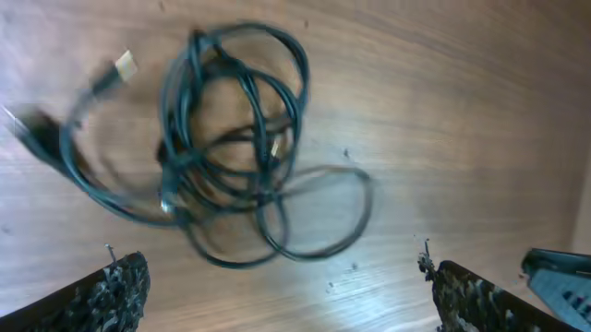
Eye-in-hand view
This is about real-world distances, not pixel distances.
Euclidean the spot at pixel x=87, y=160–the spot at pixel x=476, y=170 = 48.4 cm
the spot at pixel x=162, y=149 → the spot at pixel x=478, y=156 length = 43.5 cm
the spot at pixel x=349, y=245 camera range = 34.8 cm
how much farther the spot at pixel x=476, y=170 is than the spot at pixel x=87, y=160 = 23.6 cm
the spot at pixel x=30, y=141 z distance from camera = 19.7 cm
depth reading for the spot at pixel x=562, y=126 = 56.6 cm
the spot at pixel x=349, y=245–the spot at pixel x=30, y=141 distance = 30.3 cm
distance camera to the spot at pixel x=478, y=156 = 44.7 cm
